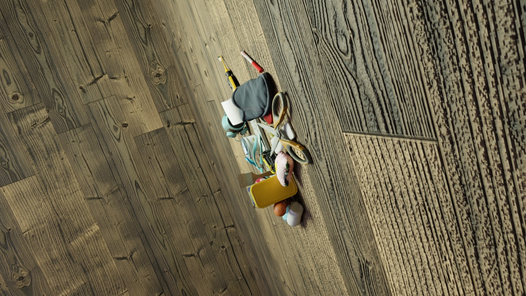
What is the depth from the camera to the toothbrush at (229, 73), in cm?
135.3
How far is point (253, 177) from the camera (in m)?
1.212
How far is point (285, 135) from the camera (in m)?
1.033
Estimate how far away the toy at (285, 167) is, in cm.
108.4
